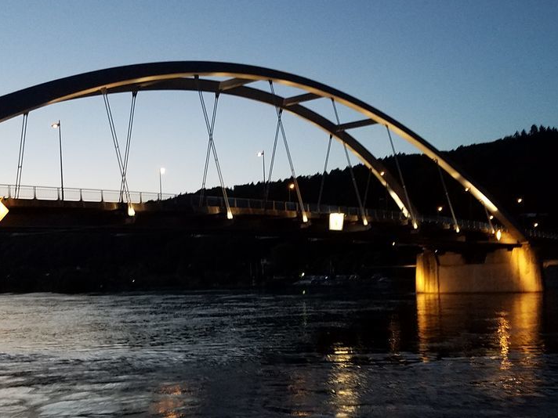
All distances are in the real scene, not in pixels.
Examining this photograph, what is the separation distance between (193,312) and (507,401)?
4708cm

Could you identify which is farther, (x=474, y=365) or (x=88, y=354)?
(x=88, y=354)

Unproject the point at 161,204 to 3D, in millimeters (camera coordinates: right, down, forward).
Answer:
(-6034, -221, 41649)

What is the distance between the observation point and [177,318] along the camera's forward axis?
174 feet

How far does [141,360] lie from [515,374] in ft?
39.7

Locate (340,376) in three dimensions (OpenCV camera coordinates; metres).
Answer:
(1.55, 4.24, 20.63)

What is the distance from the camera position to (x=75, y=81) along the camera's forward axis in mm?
34028

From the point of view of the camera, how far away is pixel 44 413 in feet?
50.7

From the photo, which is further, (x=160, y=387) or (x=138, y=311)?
(x=138, y=311)

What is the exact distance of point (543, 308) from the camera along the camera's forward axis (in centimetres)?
5362

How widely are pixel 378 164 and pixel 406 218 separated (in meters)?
7.02

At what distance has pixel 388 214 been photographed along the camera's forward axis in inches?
2959

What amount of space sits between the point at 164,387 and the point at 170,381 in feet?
3.70

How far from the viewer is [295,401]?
53.8 ft

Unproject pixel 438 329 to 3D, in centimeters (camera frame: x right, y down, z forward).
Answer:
(743, 562, 3846)

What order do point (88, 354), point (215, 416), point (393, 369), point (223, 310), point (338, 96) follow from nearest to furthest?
point (215, 416) < point (393, 369) < point (88, 354) < point (338, 96) < point (223, 310)

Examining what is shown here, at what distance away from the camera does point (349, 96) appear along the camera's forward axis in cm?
5683

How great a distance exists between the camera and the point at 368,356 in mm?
26005

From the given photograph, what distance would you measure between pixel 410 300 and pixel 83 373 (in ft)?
182

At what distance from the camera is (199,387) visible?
1910cm

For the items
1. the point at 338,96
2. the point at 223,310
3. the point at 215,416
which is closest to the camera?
the point at 215,416

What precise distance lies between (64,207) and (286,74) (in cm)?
1741
